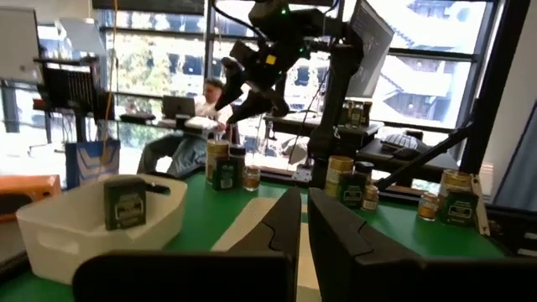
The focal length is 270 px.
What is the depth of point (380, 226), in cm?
57.8
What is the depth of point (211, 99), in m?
2.696
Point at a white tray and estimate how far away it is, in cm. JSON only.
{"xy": [65, 236], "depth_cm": 31.1}
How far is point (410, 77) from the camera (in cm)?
296.2
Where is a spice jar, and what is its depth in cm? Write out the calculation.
Position in the image: (430, 201)
Edge pixels: (425, 220), (431, 194)
Size in the image = sqrt((431 - 425)^2 + (220 - 194)^2) = 27 px
Real size: about 6.3 cm
Depth = focal length * real size / size in the image = 270 * 6.3 / 27 = 63.0 cm
